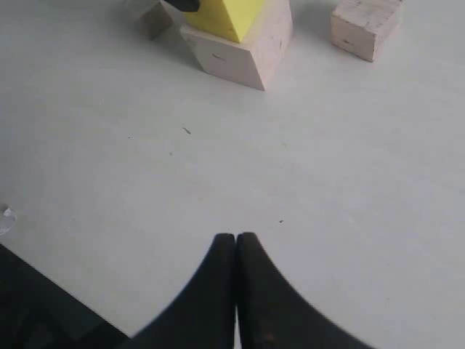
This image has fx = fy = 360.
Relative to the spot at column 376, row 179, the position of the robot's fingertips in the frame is lower.
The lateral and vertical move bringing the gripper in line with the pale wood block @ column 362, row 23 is 0.123 m to the right and 0.076 m up.
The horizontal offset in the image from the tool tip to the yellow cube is 0.003 m to the left.
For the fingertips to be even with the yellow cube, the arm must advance 0.229 m.
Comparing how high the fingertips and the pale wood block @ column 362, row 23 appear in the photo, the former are lower.
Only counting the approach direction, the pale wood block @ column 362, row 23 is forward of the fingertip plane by 0.257 m.
